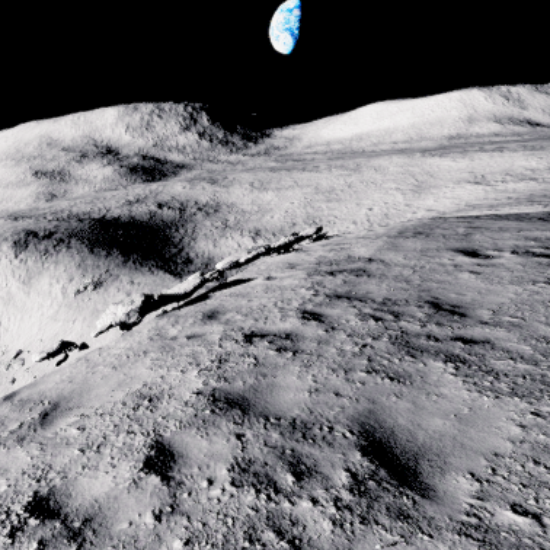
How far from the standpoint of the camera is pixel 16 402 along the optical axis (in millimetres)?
6134

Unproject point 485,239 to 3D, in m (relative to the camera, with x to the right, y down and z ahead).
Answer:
(4.94, -0.73, 12.33)

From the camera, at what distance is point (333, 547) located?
9.34ft

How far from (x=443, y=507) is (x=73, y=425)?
3854mm

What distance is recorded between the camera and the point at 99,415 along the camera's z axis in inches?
199

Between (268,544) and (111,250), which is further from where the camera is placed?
(111,250)

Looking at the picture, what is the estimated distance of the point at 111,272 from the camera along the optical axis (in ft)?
212

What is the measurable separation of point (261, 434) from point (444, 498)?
1.60m

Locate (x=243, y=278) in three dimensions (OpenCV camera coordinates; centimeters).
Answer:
(-90, 16, 1271)

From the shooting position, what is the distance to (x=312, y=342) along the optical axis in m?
6.43

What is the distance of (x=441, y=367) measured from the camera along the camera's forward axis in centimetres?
541

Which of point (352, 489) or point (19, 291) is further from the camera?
point (19, 291)

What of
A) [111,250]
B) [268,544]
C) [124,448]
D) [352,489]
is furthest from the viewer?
[111,250]

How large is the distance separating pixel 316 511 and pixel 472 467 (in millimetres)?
1284

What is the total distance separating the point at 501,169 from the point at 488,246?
8234 centimetres

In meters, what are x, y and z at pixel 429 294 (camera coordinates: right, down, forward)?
(2.50, 0.39, 8.21)

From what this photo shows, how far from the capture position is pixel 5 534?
120 inches

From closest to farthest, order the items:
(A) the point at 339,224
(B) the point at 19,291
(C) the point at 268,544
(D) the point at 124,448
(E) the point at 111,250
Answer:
(C) the point at 268,544 → (D) the point at 124,448 → (B) the point at 19,291 → (E) the point at 111,250 → (A) the point at 339,224

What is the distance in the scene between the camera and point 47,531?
301 centimetres

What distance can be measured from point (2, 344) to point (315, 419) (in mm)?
62805

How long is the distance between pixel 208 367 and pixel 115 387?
4.28 feet

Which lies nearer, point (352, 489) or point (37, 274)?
point (352, 489)

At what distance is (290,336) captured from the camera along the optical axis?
264 inches
